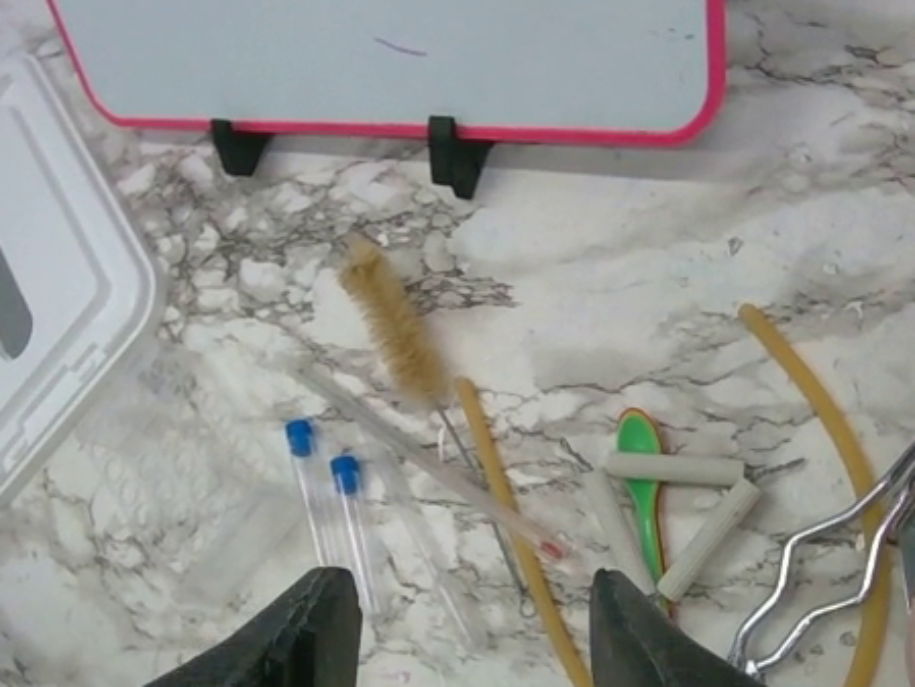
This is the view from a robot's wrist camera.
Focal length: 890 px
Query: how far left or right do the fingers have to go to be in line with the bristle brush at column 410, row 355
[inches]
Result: 1.5 to the left
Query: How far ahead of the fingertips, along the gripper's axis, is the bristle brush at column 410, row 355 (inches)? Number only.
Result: 9.1
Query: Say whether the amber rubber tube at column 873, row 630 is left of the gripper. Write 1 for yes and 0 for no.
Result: 0
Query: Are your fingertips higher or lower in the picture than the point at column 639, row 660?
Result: higher
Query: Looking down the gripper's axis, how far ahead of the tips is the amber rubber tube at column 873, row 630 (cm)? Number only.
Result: 8.1
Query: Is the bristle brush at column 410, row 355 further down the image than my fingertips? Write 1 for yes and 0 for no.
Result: 0
